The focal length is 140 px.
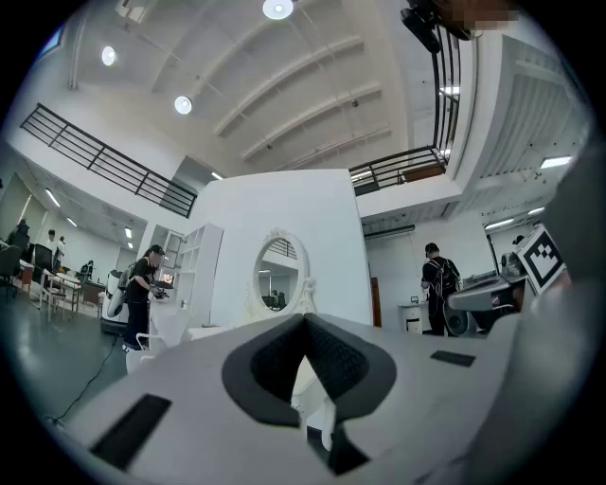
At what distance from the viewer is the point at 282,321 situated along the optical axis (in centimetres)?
9.3

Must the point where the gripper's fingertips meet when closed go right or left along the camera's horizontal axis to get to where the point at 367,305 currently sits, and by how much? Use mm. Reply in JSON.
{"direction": "right", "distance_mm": 357}

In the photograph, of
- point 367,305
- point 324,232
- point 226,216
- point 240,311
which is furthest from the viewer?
point 226,216

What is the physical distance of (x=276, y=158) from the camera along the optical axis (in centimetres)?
528.1

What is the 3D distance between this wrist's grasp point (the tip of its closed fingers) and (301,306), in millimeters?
816

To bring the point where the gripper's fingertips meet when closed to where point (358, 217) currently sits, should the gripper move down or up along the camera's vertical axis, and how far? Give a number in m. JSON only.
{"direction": "up", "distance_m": 0.200}

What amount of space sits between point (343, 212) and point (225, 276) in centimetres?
135.8

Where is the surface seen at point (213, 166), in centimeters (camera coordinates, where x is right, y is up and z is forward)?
(-308.1, 258.4, 424.9)

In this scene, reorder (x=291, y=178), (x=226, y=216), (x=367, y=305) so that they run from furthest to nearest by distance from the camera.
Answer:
1. (x=226, y=216)
2. (x=291, y=178)
3. (x=367, y=305)

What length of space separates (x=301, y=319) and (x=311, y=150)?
595.0cm

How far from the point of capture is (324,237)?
0.972m

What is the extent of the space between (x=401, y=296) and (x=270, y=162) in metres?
6.258

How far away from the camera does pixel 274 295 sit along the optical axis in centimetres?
104.0

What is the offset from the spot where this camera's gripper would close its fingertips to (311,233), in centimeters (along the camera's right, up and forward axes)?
(7.1, 9.7, 92.1)

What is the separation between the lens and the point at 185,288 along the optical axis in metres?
1.551

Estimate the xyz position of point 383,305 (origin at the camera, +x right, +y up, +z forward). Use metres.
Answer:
(1.714, -1.385, 2.594)

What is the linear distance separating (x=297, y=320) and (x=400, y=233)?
3618 mm

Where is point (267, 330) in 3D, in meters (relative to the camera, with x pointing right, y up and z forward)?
(-0.021, -0.056, 0.078)

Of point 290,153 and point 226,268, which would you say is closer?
point 226,268

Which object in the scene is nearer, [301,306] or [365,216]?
[301,306]

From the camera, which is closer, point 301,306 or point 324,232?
point 301,306

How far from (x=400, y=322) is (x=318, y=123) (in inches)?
233.72

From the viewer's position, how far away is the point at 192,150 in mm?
3585

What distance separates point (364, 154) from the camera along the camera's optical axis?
4.423 m

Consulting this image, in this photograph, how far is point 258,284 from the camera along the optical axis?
1.142 m

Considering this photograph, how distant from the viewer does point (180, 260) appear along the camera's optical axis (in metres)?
1.887

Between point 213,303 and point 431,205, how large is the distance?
3.700m
